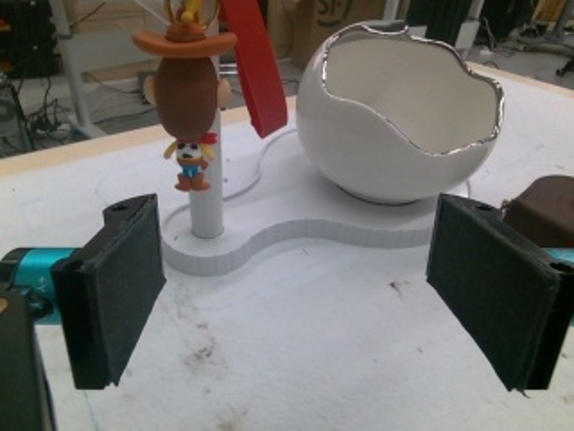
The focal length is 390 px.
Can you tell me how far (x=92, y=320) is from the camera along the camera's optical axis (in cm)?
6.8

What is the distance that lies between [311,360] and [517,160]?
31.2 centimetres

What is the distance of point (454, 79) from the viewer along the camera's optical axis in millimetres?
298

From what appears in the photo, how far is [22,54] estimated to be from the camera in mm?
2154

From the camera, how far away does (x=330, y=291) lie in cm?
23.0

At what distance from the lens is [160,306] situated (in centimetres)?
20.9

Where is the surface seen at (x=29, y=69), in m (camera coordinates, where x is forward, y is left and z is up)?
(2.216, 1.538, 0.874)

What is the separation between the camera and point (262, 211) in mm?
266

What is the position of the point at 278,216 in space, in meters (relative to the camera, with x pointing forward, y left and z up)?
(0.262, 0.006, -0.001)

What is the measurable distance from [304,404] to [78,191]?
22.7 centimetres

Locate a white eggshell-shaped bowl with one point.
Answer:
(404, 121)

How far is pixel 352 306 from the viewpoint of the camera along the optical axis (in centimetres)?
22.2

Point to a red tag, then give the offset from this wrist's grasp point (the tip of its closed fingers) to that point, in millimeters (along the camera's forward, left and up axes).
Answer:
(253, 61), offset (69, 18, 80)

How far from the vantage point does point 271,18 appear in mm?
2646

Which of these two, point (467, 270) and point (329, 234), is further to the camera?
point (329, 234)

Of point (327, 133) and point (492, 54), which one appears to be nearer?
point (327, 133)

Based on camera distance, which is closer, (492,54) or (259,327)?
(259,327)

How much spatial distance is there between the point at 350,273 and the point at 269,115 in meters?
0.108

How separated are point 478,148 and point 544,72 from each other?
3433 millimetres

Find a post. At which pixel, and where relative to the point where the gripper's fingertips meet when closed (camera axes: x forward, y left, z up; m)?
(207,211), offset (0.115, 0.050, 0.010)
